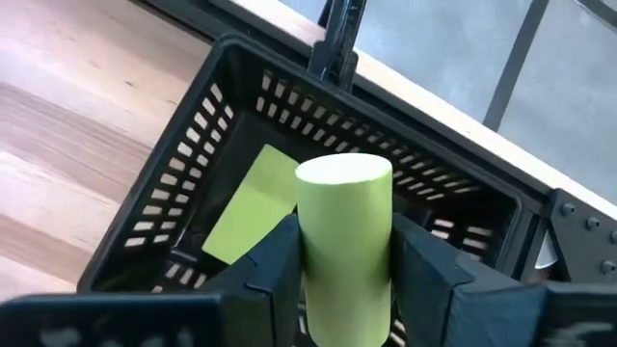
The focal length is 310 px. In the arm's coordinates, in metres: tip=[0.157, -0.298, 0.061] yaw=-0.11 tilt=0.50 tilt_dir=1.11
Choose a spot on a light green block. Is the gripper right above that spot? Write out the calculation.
Light green block: at (262, 201)
Going straight down, the gripper lands at: (344, 226)
Error right in the picture ≈ -0.027 m
Error up in the picture ≈ 0.009 m
Picture right, in the arm's axes = (cos(yaw), sin(yaw)) = (cos(-0.11), sin(-0.11)) = (0.994, -0.110)
Picture up, in the arm's axes = (-sin(yaw), cos(yaw)) = (0.110, 0.994)
Move = error right × picture right + error up × picture up = -0.027 × (0.994, -0.110) + 0.009 × (0.110, 0.994) = (-0.026, 0.012) m
Goal = tip + move = (0.157, -0.298) + (-0.026, 0.012) = (0.131, -0.286) m
Length of the move = √((-0.026)² + 0.012²) = 0.029 m
Lined up (within 0.02 m)? 0.029 ≥ 0.02, so no
